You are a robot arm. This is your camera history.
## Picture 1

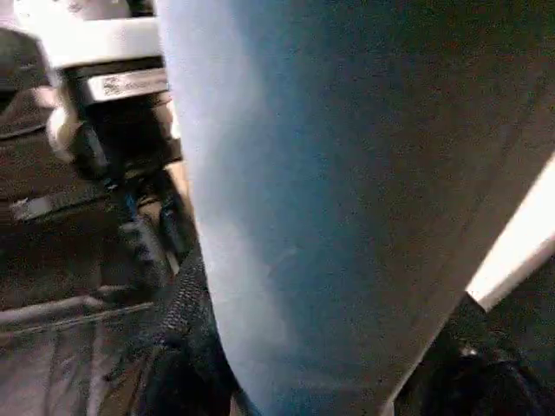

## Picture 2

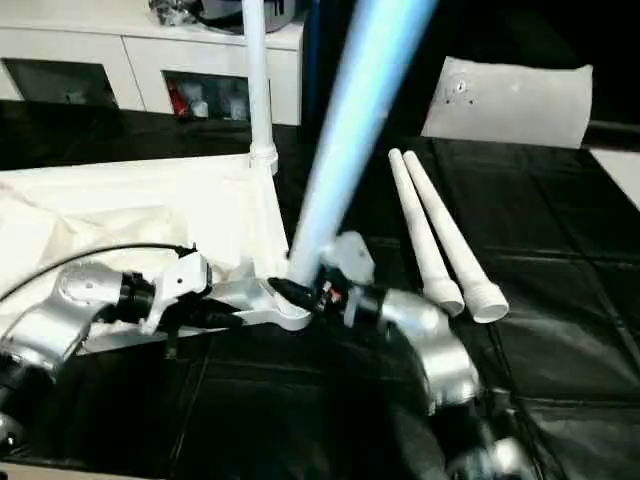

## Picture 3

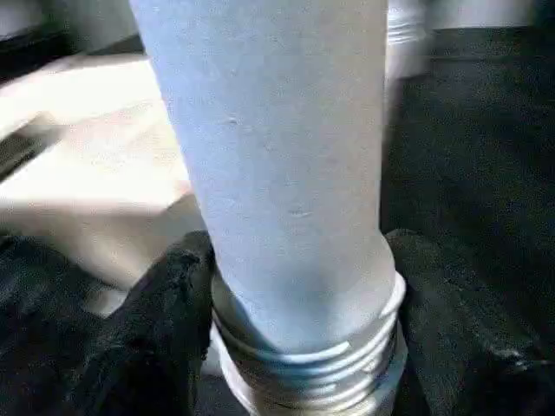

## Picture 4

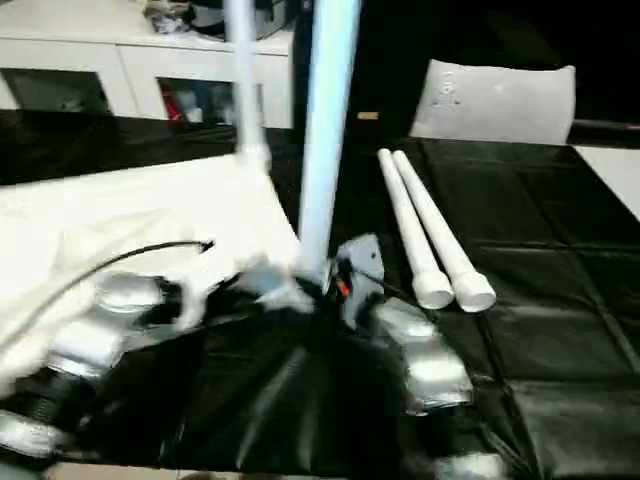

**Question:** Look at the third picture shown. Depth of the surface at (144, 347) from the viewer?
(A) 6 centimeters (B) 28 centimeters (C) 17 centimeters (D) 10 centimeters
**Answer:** (A) 6 centimeters

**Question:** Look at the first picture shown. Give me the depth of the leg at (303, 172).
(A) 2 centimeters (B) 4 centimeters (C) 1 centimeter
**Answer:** (B) 4 centimeters

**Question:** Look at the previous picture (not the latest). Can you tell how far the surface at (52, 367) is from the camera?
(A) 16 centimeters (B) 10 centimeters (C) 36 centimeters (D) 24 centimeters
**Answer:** (A) 16 centimeters

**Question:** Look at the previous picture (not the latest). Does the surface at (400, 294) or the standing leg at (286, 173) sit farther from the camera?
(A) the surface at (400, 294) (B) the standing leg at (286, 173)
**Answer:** (A) the surface at (400, 294)

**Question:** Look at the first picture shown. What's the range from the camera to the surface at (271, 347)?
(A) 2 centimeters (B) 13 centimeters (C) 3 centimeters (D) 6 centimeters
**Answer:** (D) 6 centimeters

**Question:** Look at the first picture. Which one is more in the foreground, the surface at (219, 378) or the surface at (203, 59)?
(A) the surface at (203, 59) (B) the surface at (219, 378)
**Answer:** (A) the surface at (203, 59)

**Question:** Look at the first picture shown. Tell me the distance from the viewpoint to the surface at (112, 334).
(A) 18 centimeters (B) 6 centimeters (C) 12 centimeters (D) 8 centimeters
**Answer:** (A) 18 centimeters

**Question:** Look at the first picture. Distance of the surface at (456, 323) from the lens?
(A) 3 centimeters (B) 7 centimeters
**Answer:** (B) 7 centimeters

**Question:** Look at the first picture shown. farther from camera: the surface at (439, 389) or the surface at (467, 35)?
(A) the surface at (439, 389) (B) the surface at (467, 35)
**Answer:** (A) the surface at (439, 389)

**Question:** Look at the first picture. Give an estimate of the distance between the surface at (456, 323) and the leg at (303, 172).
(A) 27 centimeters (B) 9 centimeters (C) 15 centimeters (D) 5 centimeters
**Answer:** (D) 5 centimeters

